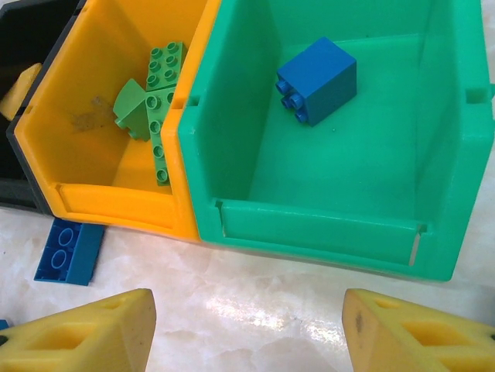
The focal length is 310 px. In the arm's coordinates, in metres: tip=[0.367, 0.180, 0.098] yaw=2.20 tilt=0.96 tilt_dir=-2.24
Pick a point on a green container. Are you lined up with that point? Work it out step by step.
Green container: at (370, 189)
Where the gripper would land if it went straight down: (303, 319)
Offset right in the image ≈ 0.046 m
Offset up in the image ≈ 0.069 m
Image right, in the arm's axes = (cos(yaw), sin(yaw)) = (cos(2.20), sin(2.20)) = (-0.589, 0.808)
Image up, in the arm's axes = (-sin(yaw), cos(yaw)) = (-0.808, -0.589)
Move = offset right × image right + offset up × image up = 0.046 × (-0.589, 0.808) + 0.069 × (-0.808, -0.589) = (-0.083, -0.003) m
Target = tip + move = (0.367, 0.180) + (-0.083, -0.003) = (0.284, 0.177) m
Length of the move = √((-0.083)² + (-0.003)²) = 0.083 m
Lined up (within 0.02 m)? 0.083 ≥ 0.02, so no
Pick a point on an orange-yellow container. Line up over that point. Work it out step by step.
Orange-yellow container: at (93, 172)
Where the gripper would land if it went straight down: (303, 319)
Offset right in the image ≈ -0.147 m
Offset up in the image ≈ 0.104 m
Image right, in the arm's axes = (cos(yaw), sin(yaw)) = (cos(2.20), sin(2.20)) = (-0.589, 0.808)
Image up, in the arm's axes = (-sin(yaw), cos(yaw)) = (-0.808, -0.589)
Move = offset right × image right + offset up × image up = -0.147 × (-0.589, 0.808) + 0.104 × (-0.808, -0.589) = (0.003, -0.180) m
Target = tip + move = (0.367, 0.180) + (0.003, -0.180) = (0.370, 0.000) m
Length of the move = √(0.003² + (-0.180)²) = 0.180 m
Already lined up (within 0.02 m)? 0.180 ≥ 0.02, so no
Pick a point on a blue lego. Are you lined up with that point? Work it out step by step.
Blue lego: at (317, 81)
Where the gripper would land if it went straight down: (303, 319)
Offset right in the image ≈ 0.026 m
Offset up in the image ≈ 0.129 m
Image right, in the arm's axes = (cos(yaw), sin(yaw)) = (cos(2.20), sin(2.20)) = (-0.589, 0.808)
Image up, in the arm's axes = (-sin(yaw), cos(yaw)) = (-0.808, -0.589)
Move = offset right × image right + offset up × image up = 0.026 × (-0.589, 0.808) + 0.129 × (-0.808, -0.589) = (-0.120, -0.055) m
Target = tip + move = (0.367, 0.180) + (-0.120, -0.055) = (0.247, 0.125) m
Length of the move = √((-0.120)² + (-0.055)²) = 0.132 m
Lined up (within 0.02 m)? 0.132 ≥ 0.02, so no
